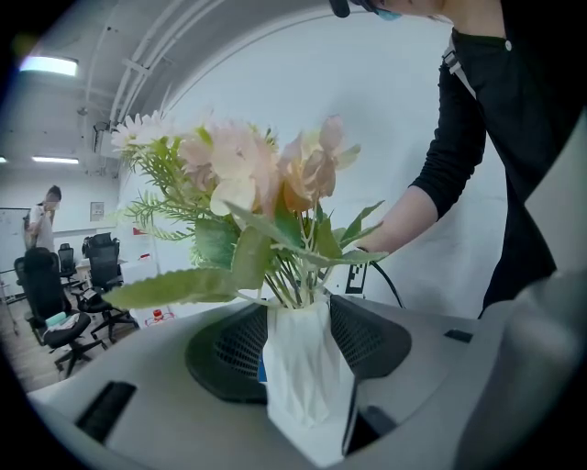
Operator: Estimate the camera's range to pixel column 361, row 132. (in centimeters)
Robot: approximately 30.8 centimeters
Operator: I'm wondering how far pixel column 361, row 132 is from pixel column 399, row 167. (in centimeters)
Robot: approximately 13.8 centimeters
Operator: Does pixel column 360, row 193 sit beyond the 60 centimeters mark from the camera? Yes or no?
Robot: no
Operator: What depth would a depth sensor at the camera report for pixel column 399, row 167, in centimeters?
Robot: approximately 28.5 centimeters
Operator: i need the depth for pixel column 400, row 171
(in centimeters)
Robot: approximately 28.6 centimeters
